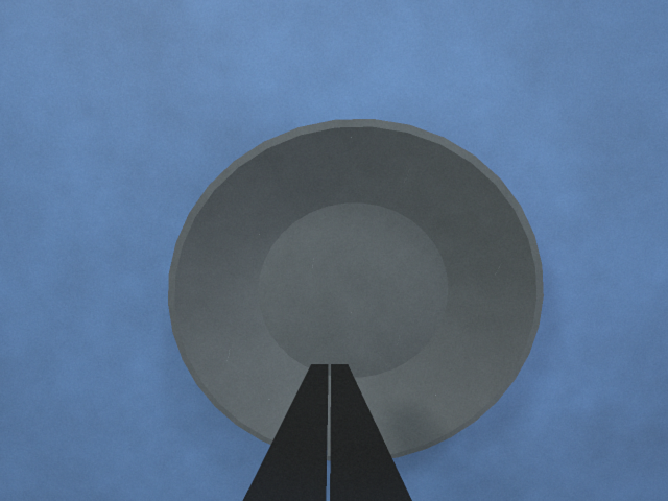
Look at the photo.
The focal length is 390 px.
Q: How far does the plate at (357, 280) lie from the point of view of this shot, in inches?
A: 7.6
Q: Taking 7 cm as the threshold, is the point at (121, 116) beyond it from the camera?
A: yes
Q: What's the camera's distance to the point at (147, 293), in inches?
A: 7.8
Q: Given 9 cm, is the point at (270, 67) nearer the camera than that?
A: no
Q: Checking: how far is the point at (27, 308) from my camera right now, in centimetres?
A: 20.2
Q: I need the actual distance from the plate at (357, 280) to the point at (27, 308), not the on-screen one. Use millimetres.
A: 171
